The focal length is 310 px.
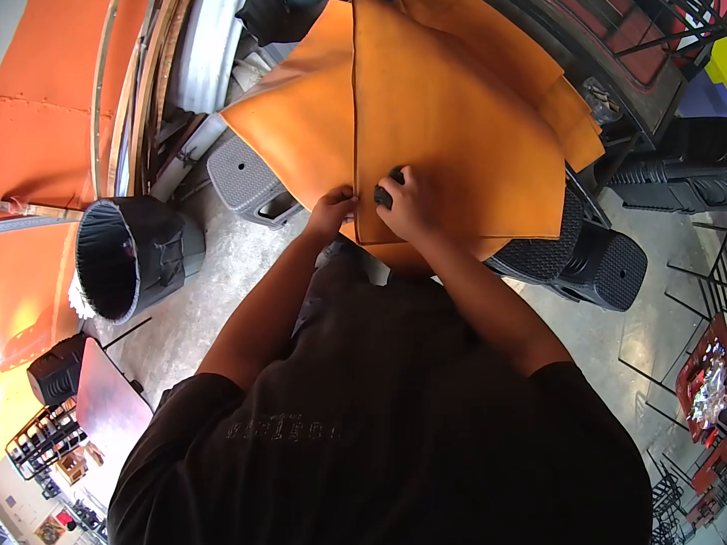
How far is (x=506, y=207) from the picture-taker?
630 mm

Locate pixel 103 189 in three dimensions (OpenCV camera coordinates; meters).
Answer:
(-1.488, -0.478, 1.256)

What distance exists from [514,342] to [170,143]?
1860mm

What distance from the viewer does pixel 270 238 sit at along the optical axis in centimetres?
158.0

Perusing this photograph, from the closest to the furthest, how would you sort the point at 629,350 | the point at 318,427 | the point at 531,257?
the point at 318,427, the point at 531,257, the point at 629,350

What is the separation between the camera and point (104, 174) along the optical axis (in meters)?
1.211

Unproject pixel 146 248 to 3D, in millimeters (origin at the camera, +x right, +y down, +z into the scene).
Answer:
(-878, -102, 1035)

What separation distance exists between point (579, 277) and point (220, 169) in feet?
4.616

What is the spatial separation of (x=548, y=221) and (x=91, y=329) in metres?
3.189

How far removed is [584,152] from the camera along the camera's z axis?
936 millimetres

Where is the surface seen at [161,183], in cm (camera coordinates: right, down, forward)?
(-110.2, -48.5, 138.3)

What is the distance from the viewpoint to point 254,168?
1028 millimetres

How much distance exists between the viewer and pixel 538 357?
350 millimetres

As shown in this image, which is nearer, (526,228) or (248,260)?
(526,228)

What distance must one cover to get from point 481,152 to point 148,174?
65.58 inches

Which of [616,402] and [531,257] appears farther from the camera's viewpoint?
[616,402]

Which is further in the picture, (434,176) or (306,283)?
(434,176)

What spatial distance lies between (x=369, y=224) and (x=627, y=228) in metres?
1.677

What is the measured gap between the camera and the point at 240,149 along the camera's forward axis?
3.275 ft

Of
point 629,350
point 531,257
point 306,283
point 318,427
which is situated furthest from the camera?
point 629,350

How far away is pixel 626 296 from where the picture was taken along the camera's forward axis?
0.879 meters

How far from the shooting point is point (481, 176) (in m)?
0.601

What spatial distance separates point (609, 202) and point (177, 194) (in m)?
2.470
